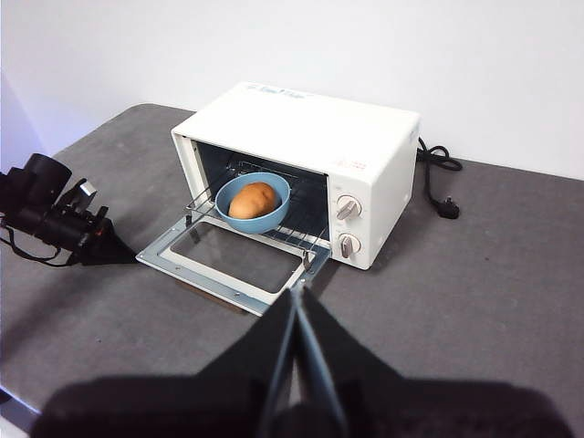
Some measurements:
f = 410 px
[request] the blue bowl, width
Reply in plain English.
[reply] Just about 11.7cm.
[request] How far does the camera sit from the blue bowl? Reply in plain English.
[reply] Roughly 64.1cm.
